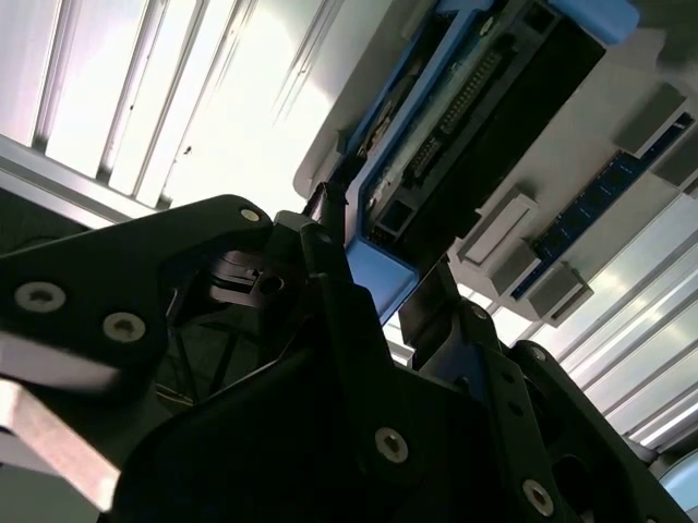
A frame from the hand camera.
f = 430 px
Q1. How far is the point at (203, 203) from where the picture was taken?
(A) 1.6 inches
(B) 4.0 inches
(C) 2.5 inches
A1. B

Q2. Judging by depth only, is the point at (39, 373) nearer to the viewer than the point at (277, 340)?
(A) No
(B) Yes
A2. B

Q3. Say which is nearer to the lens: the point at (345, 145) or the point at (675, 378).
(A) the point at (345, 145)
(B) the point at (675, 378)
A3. A

